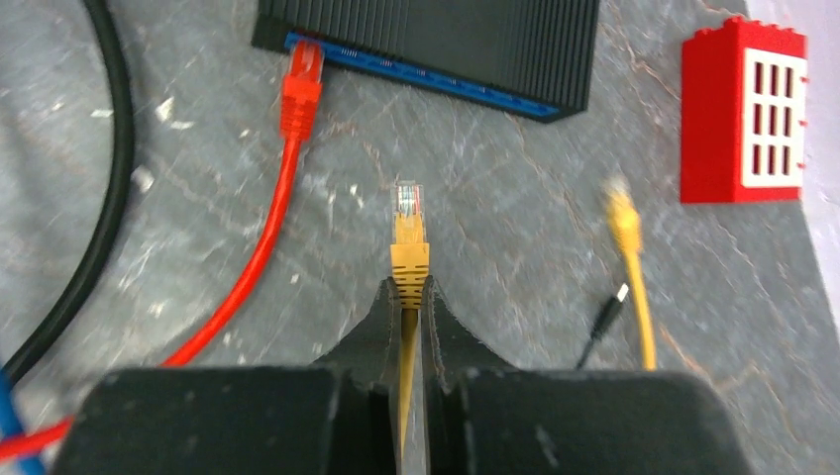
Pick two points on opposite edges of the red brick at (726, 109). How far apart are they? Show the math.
True span ≈ 6.7 cm
Endpoints: (682, 109), (804, 111)
Span in pixels = √((804 − 682)² + (111 − 109)²) = 122 px
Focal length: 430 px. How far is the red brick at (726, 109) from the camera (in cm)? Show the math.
Distance = focal length × true span ÷ span in pixels = 430 × 6.7 ÷ 122 = 23.6 cm
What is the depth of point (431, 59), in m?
0.160
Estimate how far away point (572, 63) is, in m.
0.184
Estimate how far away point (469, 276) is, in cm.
20.1
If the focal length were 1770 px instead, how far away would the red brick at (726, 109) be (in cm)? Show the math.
Distance = focal length × true span ÷ span in pixels = 1770 × 6.7 ÷ 122 = 97.2 cm
